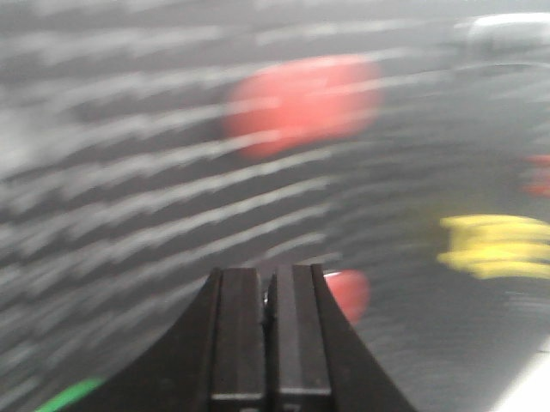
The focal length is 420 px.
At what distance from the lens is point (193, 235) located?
0.205 metres

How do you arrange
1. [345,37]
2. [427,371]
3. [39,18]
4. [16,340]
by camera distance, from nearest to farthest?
1. [39,18]
2. [16,340]
3. [345,37]
4. [427,371]

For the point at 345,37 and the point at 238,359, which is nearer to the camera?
the point at 238,359

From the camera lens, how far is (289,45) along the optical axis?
21.3cm

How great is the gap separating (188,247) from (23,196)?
2.96 inches

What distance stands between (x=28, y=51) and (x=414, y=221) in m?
0.264

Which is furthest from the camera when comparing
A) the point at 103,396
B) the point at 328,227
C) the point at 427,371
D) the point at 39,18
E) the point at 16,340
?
the point at 427,371

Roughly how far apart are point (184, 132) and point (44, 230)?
0.068 meters

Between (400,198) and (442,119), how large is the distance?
0.200 ft

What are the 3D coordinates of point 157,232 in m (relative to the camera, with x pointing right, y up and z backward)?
(-0.049, -0.020, -0.193)

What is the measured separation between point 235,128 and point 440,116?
164 mm

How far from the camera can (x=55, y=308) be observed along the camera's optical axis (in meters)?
0.176

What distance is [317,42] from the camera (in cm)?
22.5

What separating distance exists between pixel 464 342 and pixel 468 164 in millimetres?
204

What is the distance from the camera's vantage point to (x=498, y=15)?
30.3 centimetres

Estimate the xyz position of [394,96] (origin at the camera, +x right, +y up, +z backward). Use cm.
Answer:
(8.1, 5.7, -26.8)

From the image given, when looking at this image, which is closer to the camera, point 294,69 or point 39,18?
point 39,18

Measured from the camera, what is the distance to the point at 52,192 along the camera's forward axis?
0.163 metres

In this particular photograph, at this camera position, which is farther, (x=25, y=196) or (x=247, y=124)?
(x=247, y=124)

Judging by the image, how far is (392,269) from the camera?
319mm

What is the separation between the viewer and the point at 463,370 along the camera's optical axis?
443mm

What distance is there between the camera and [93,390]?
63 mm

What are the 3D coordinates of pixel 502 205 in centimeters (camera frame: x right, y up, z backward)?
(21.3, -1.6, -38.5)
